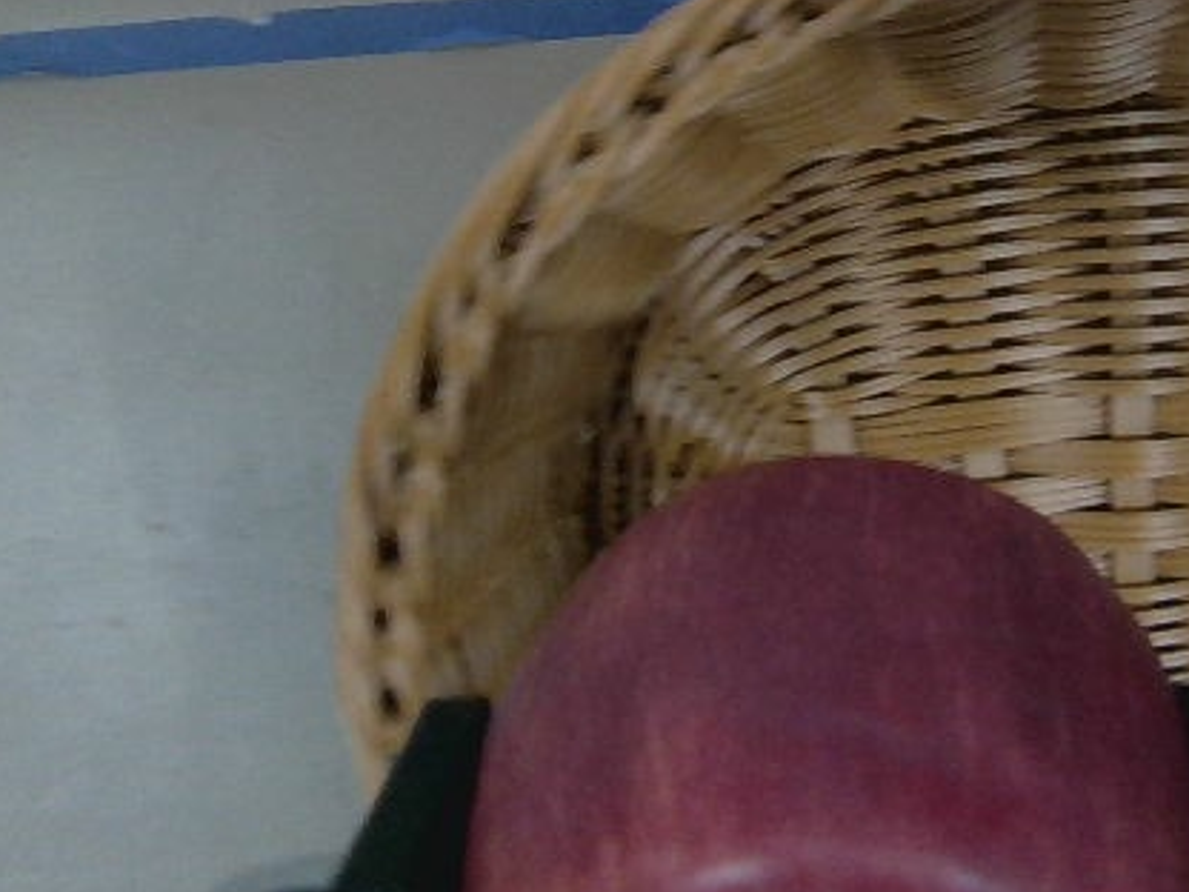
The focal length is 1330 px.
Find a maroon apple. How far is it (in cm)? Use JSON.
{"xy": [841, 704], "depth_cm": 12.3}
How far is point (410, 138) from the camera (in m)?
0.27
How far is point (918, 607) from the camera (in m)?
0.13
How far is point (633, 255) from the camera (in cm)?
25.2
